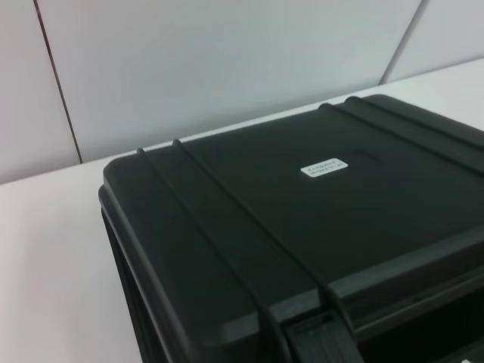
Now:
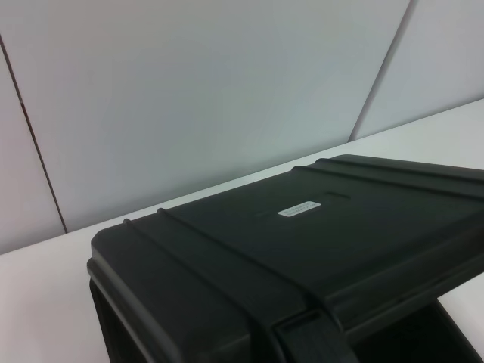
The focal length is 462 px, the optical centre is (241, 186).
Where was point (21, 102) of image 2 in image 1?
[38, 12]
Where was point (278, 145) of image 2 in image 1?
[304, 83]
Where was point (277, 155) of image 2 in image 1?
[303, 95]
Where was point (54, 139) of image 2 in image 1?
[70, 59]
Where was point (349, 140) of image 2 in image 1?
[379, 82]
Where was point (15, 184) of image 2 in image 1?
[29, 107]
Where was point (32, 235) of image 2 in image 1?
[46, 163]
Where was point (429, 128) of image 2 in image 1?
[465, 74]
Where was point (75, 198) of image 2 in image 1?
[91, 127]
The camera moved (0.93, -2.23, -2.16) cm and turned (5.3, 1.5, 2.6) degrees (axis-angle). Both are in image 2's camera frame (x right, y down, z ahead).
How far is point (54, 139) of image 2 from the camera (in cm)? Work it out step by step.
Match in image 1: (70, 59)
Lens distortion: small
Corrected for the turn = (70, 59) rotated by (-5.3, -1.5, -2.6) degrees = (55, 111)
Shift in y = 111 − 139 = -28 px
Pixels from centre = 111 − 186 = -75 px
Depth = (focal length × move down − pixels from centre × move ahead) ÷ shift = (462 × (-2.23) − (-75) × (-2.16)) ÷ (-28) = (-1030.26 − 162) ÷ (-28) = -1192.26 ÷ (-28) = 42.6 cm
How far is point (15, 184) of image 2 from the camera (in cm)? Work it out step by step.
Match in image 1: (29, 107)
Lens distortion: small
Corrected for the turn = (29, 107) rotated by (-5.3, -1.5, -2.6) degrees = (14, 160)
Shift in y = 160 − 184 = -24 px
Pixels from centre = 160 − 186 = -26 px
Depth = (focal length × move down − pixels from centre × move ahead) ÷ shift = (462 × (-2.23) − (-26) × (-2.16)) ÷ (-24) = (-1030.26 − 56.16) ÷ (-24) = -1086.42 ÷ (-24) = 45.3 cm
